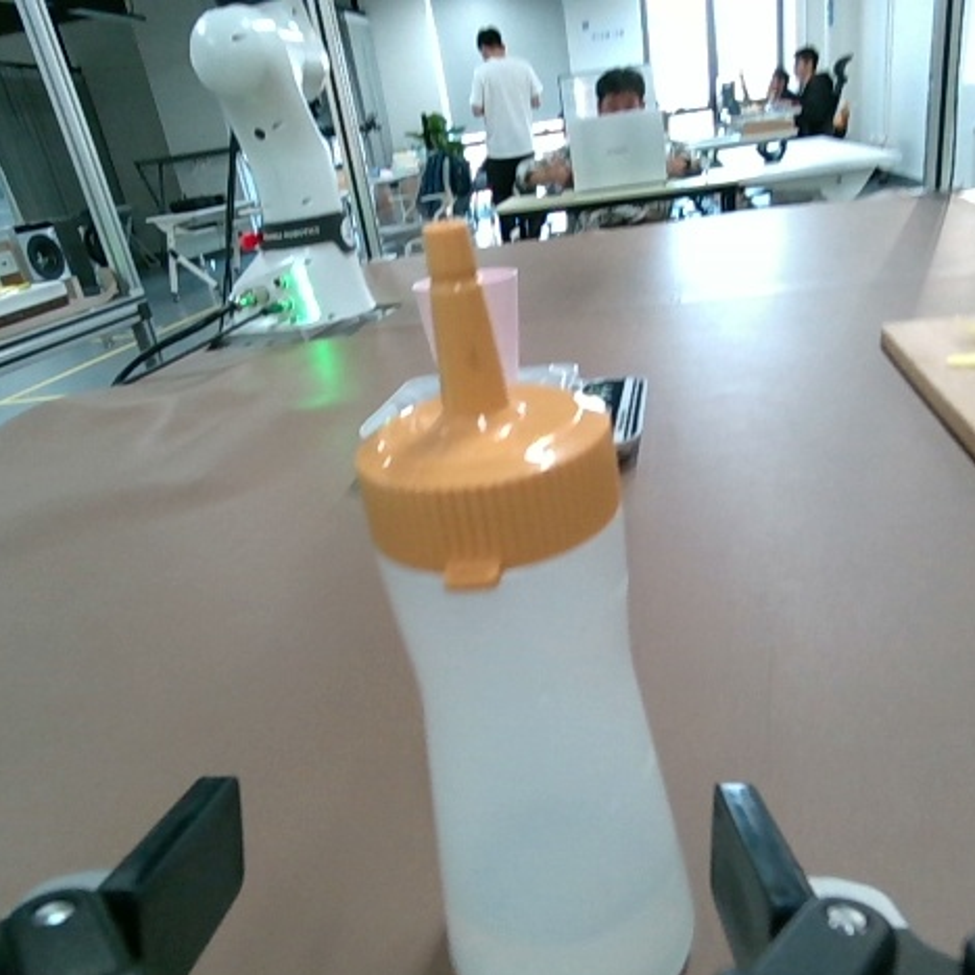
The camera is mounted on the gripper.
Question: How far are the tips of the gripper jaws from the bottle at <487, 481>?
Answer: I estimate 6.8 cm.

